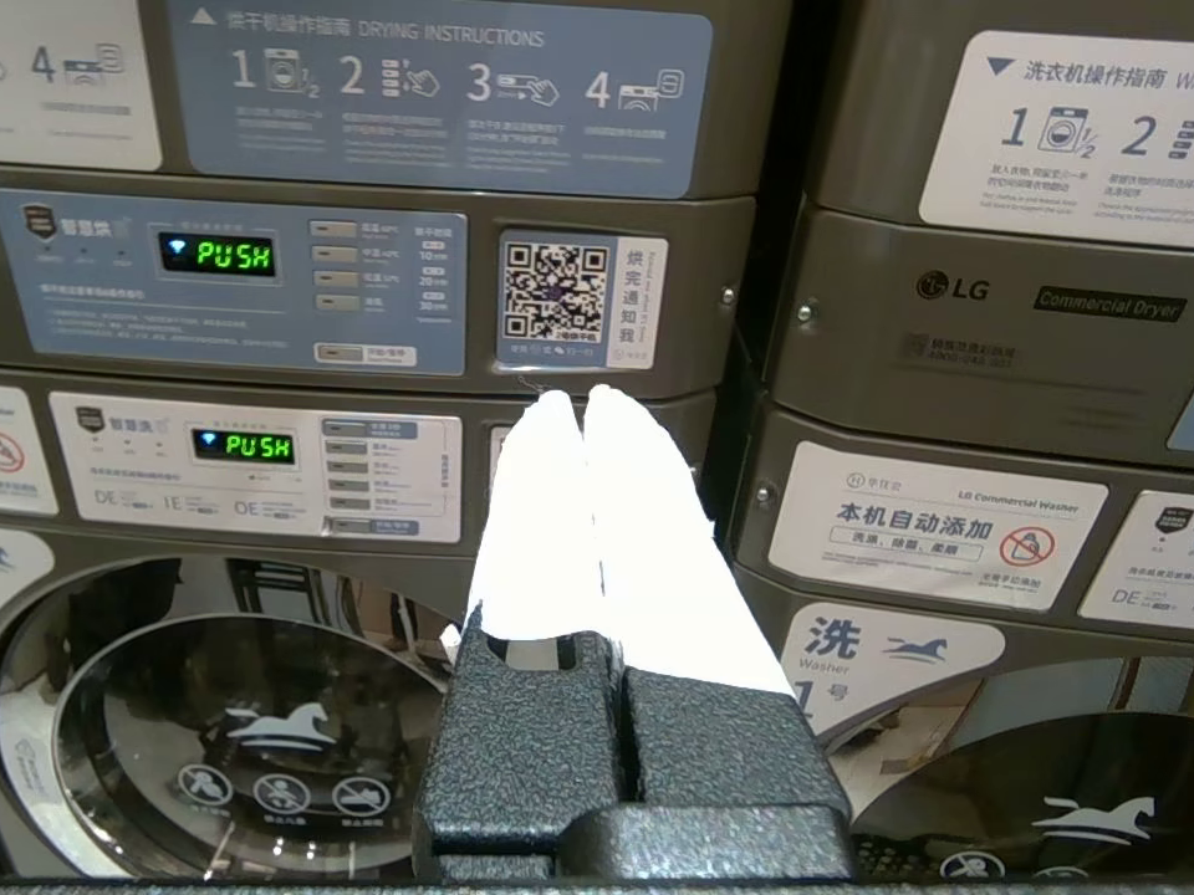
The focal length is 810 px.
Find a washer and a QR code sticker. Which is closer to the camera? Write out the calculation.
Washer: pixel (171, 551), depth: about 60.0 cm
QR code sticker: pixel (557, 275), depth: about 48.8 cm
Depths: 48.8 < 60.0
Closer: QR code sticker
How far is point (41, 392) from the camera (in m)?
0.539
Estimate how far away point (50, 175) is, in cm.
46.2
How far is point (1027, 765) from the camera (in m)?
0.652
